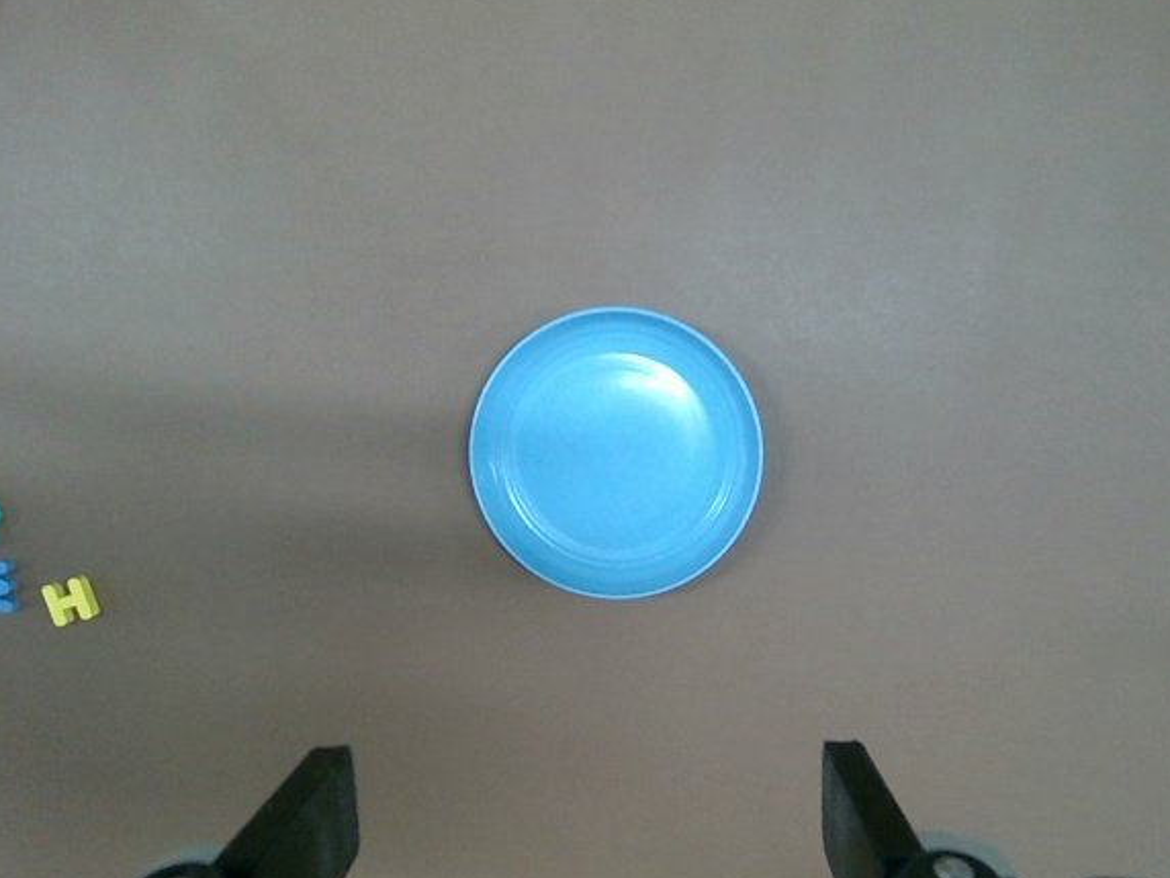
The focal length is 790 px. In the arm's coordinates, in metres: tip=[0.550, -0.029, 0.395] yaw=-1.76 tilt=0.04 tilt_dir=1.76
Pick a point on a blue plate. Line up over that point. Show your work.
Blue plate: pixel (616, 453)
Going straight down, the gripper lands at: (644, 477)
Gap right in the image ≈ -0.018 m
Gap up in the image ≈ 0.017 m
Image right, in the arm's axes = (cos(yaw), sin(yaw)) = (cos(-1.76), sin(-1.76)) = (-0.188, -0.982)
Image up, in the arm's axes = (-sin(yaw), cos(yaw)) = (0.982, -0.188)
Move = gap right * image right + gap up * image up = -0.018 * (-0.188, -0.982) + 0.017 * (0.982, -0.188) = (0.020, 0.014) m
New position = tip + move = (0.550, -0.029) + (0.020, 0.014) = (0.570, -0.015) m
Length of the move = sqrt(0.020^2 + 0.014^2) = 0.024 m
Lined up before moving (within 0.02 m)? 0.024 >= 0.02, so no
